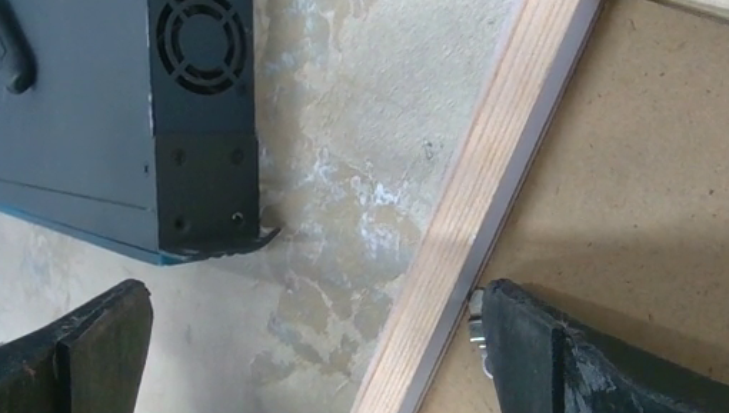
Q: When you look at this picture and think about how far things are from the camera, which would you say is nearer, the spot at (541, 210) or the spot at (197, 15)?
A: the spot at (541, 210)
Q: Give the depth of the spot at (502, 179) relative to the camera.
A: 5.9 in
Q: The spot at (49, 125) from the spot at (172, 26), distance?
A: 4.4 in
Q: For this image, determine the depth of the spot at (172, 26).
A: 8.3 in
